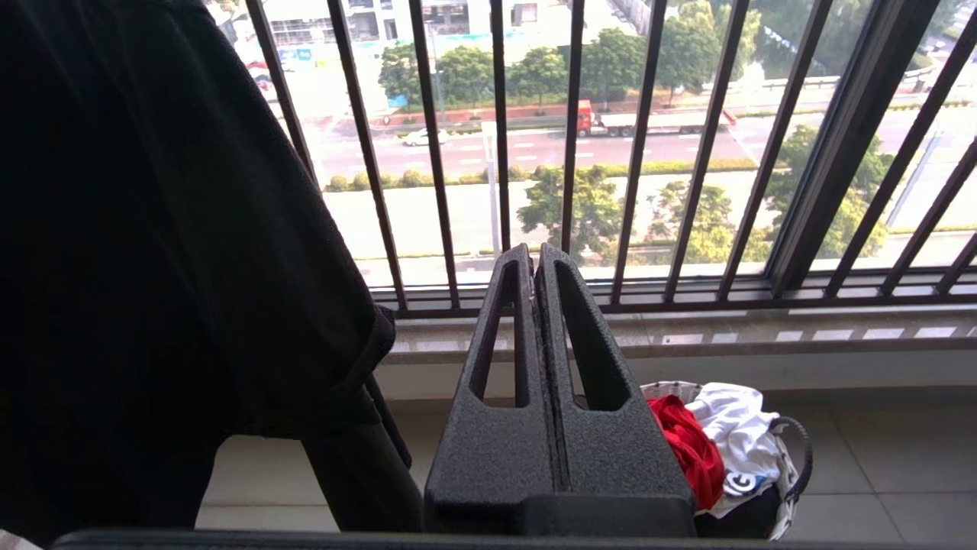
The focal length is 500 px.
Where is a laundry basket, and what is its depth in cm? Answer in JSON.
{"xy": [791, 482], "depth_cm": 81.7}
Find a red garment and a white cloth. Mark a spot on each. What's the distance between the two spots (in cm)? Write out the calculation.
Red garment: at (697, 453), depth ≈ 80.8 cm
White cloth: at (727, 403), depth ≈ 91.4 cm
Gap in the image plane ≈ 11.6 cm
Depth gap = 91.4 − 80.8 = 10.6 cm
Distance = √(gap in the image plane² + depth gap²) = √(11.6² + 10.6²) = 15.7 cm
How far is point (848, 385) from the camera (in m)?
1.226
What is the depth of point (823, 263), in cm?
113.8
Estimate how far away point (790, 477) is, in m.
0.824
